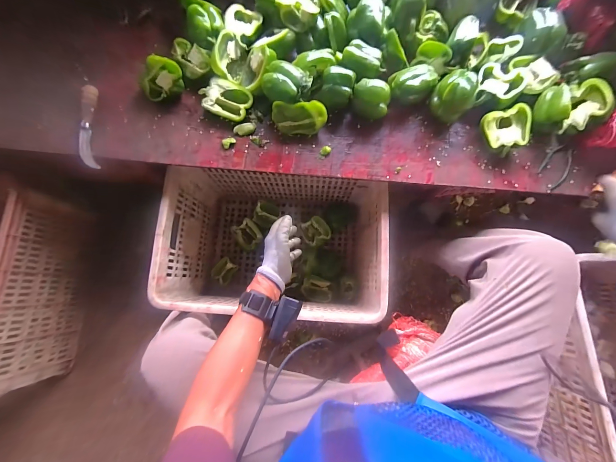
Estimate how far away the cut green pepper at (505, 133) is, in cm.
56.3
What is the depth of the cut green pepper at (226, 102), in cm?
59.7
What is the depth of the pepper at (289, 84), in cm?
56.3
